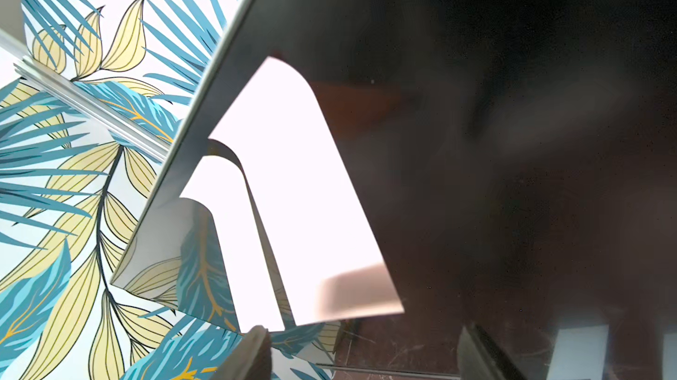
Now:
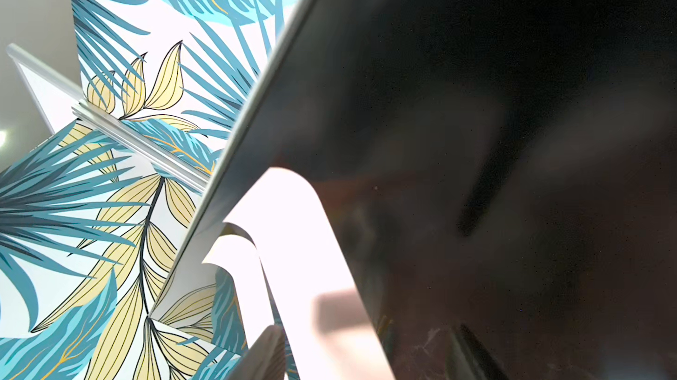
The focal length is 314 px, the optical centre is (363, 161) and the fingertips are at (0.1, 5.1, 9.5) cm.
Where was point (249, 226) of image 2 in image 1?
[237, 144]
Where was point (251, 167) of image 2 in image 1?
[245, 63]
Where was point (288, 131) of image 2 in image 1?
[291, 17]
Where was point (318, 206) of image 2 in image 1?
[317, 108]
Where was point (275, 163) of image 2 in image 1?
[272, 52]
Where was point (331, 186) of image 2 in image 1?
[329, 92]
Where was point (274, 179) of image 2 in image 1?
[269, 74]
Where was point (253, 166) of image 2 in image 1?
[247, 61]
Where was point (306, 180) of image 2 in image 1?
[303, 77]
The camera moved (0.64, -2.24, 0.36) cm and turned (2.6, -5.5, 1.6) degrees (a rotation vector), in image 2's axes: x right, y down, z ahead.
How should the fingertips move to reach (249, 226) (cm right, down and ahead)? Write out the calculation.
Same point in image 1: (237, 144)
Lens distortion: small, but non-square pixels can throw off triangulation
Depth ≈ 11.8 cm
Right of the camera = (x - centre x) · depth / focal length = (249 - 363) · 11.8 / 314 = -4.3 cm
Down from the camera = (y - centre y) · depth / focal length = (226 - 161) · 11.8 / 314 = 2.4 cm
From the fingertips = (right, down, depth) - fingertips = (-4.3, 2.4, 11.8) - (0.1, 5.1, 9.5) = (-4.4, -2.7, 2.3) cm
Is that point where the fingertips would close? no
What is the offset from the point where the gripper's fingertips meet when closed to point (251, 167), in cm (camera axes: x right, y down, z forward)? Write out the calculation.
Same point in image 1: (245, 63)
Lens distortion: small
Corrected for the turn = (245, 63) rotated by (-2.6, 5.5, -1.6) degrees = (277, 84)
Disparity in y = 84 - 167 = -83 px
Pixels from centre = 84 - 161 = -77 px
Depth = (focal length · move down - pixels from centre · move ahead) / disparity = (314 · (-2.24) - (-77) · 0.36) / (-83) = (-703.36 - (-27.72)) / (-83) = -675.64 / (-83) = 8.1 cm
Right of the camera = (x - centre x) · depth / focal length = (251 - 363) · 8.1 / 314 = -2.9 cm
Down from the camera = (y - centre y) · depth / focal length = (167 - 161) · 8.1 / 314 = 0.2 cm
From the fingertips = (right, down, depth) - fingertips = (-2.9, 0.2, 8.1) - (0.1, 5.1, 9.5) = (-3.0, -4.9, -1.4) cm
Is that point where the fingertips would close? no
